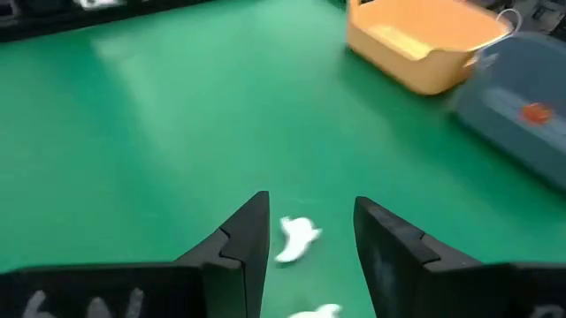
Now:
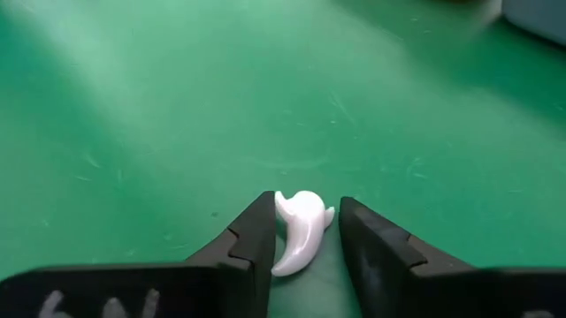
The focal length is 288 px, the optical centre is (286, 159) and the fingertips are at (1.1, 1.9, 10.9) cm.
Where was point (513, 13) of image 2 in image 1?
[462, 114]
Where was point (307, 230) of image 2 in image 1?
[300, 240]
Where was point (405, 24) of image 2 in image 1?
[389, 109]
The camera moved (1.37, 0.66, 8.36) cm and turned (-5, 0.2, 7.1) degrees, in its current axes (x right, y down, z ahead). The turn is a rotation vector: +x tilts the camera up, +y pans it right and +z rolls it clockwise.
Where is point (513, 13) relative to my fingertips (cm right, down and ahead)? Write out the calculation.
In image 1: (462, 114)
Lens distortion: small
With the camera's turn undone = (462, 114) rotated by (5, -0.2, -7.1) degrees = (456, 66)
Shift in x = 456 − 513 = -57 px
Pixels from centre = 456 − 286 = 170 px
Depth = (focal length × move right − pixels from centre × move ahead) ÷ shift = (288 × 1.37 − 170 × 8.36) ÷ (-57) = (394.56 − 1421.2) ÷ (-57) = -1026.64 ÷ (-57) = 18.0 cm
Right of the camera ≈ 14.4 cm
Down from the camera ≈ -9.3 cm
Offset = (right, down, depth) − fingertips = (14.4, -9.3, 18.0) − (1.1, 1.9, 10.9) = (13.3, -11.2, 7.1) cm
Between the fingers? no
